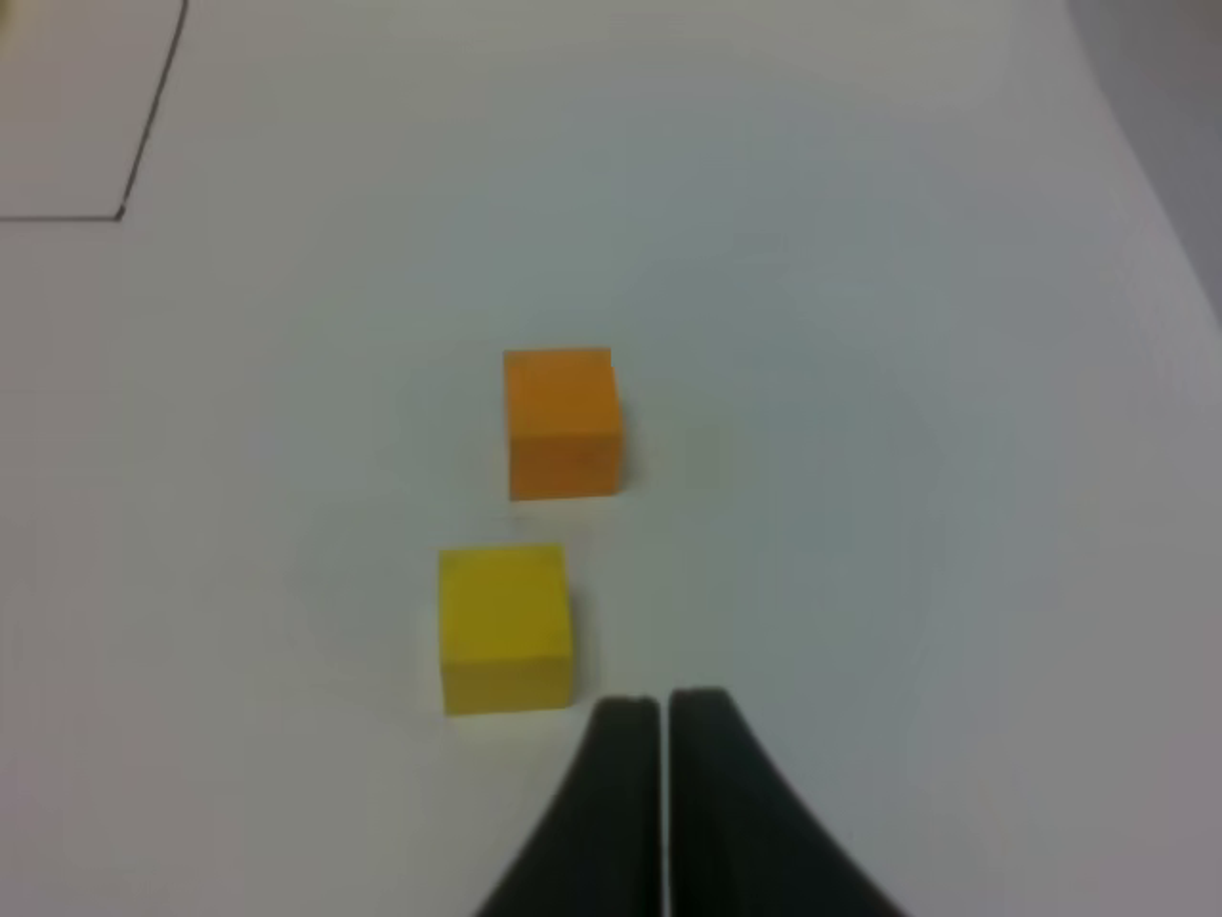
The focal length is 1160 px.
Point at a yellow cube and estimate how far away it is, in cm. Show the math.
Pixel: (506, 625)
Opposite edges: (501, 549), (509, 711)
Apparent size = sqrt((509 - 501)^2 + (711 - 549)^2) = 162 px
True size ≈ 5.3 cm
Depth = focal length * true size / apparent size = 1160 * 5.3 / 162 = 38.0 cm
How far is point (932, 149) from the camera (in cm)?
59.6
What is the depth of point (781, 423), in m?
0.47
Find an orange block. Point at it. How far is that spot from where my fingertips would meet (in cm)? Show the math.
Where the fingertips would meet: pixel (639, 749), depth ≈ 12.0 cm
Orange block: pixel (562, 402), depth ≈ 41.5 cm
Forward = object depth - fingertip depth = 41.5 - 12.0 = 29.5 cm
Right of the fingertips ≈ -2.1 cm
Down from the fingertips ≈ -5.1 cm
Straight-line distance = sqrt(forward^2 + right^2 + down^2) = sqrt(29.5^2 + (-2.1)^2 + (-5.1)^2) = 30.0 cm
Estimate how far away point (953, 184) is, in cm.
58.0
